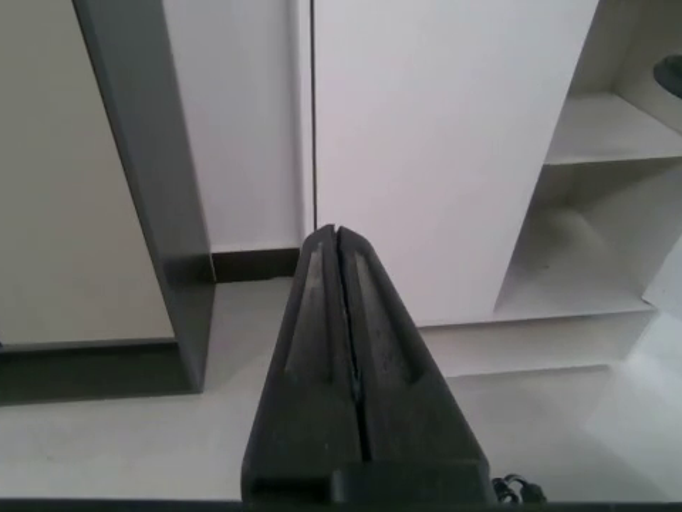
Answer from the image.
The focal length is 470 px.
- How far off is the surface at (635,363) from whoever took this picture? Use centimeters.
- The camera is 77.9 centimeters from the surface at (635,363).
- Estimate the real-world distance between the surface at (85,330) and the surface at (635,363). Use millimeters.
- Around 841 millimeters.
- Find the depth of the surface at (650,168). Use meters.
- Roughly 0.683 meters.
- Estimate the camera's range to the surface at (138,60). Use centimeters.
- 50.3 centimeters.
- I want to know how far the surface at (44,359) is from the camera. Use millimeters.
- Depth: 707 millimeters.
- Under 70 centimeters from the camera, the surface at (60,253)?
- Yes
